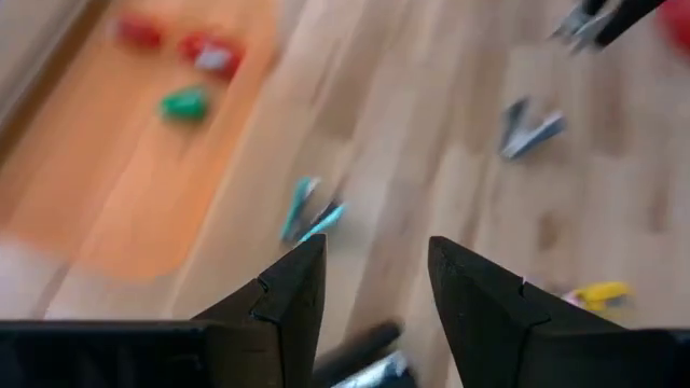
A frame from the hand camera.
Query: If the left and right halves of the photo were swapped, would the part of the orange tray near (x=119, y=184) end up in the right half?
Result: yes
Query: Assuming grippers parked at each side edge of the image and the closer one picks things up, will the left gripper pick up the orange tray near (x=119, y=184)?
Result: yes
